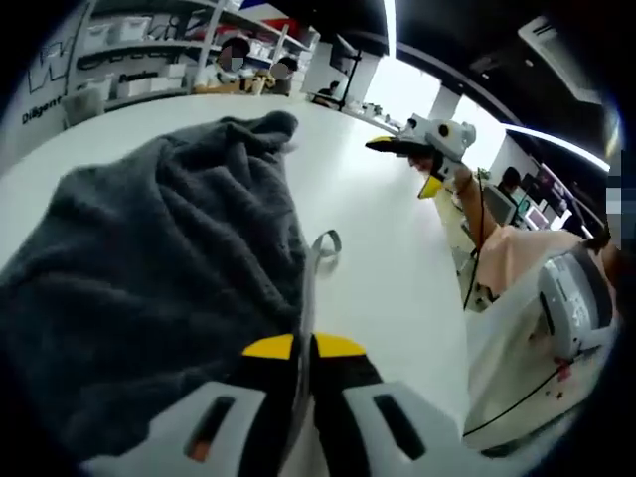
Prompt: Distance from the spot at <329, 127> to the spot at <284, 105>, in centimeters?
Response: 44 cm

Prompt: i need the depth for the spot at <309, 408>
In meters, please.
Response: 0.08 m

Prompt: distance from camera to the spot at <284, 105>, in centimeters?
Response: 95 cm

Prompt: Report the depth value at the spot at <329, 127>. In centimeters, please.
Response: 70 cm

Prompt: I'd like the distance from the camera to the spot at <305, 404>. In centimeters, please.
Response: 9 cm

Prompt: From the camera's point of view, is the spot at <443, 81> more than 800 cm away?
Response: No

